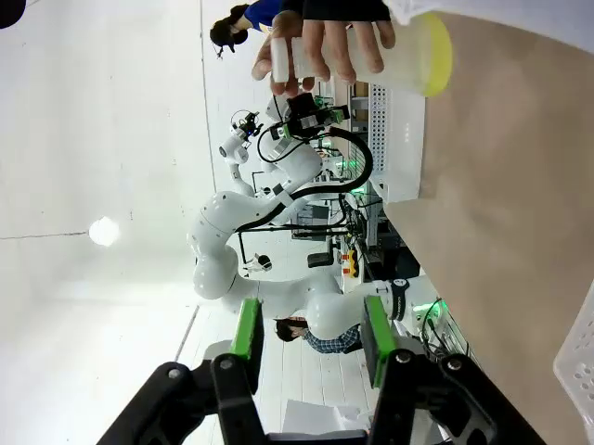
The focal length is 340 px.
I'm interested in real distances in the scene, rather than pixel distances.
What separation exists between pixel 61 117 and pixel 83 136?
0.457m

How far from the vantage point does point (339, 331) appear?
2.914ft

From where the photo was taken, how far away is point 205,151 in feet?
13.396

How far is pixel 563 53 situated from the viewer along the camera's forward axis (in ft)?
0.745

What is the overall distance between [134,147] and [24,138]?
1.538 m

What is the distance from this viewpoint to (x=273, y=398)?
241.8 centimetres

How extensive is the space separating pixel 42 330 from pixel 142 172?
237.4 centimetres

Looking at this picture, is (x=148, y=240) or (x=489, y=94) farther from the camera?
(x=148, y=240)

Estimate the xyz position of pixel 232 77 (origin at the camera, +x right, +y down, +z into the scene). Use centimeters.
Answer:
(-79.8, -183.9, 373.1)

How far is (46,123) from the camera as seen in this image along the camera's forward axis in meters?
3.360

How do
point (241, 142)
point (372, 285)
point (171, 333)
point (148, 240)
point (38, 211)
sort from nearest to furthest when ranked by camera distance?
point (372, 285)
point (241, 142)
point (171, 333)
point (38, 211)
point (148, 240)

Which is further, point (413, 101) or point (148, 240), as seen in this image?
point (148, 240)

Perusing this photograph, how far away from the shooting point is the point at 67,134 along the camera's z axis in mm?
3662

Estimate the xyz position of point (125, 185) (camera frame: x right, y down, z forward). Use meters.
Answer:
(-2.328, -0.588, 4.102)

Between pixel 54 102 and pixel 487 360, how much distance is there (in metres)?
4.943

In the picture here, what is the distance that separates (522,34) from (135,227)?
4810 millimetres

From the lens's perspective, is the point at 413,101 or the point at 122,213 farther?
the point at 122,213

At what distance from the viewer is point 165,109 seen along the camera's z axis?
3.790 meters

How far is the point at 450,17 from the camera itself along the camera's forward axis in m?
0.448

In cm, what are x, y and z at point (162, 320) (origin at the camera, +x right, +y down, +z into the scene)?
(-144.3, 96.7, 329.5)

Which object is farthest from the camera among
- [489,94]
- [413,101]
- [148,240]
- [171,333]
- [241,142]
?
[148,240]

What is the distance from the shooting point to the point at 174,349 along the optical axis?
291.4 cm

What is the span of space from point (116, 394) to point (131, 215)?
2.631 meters
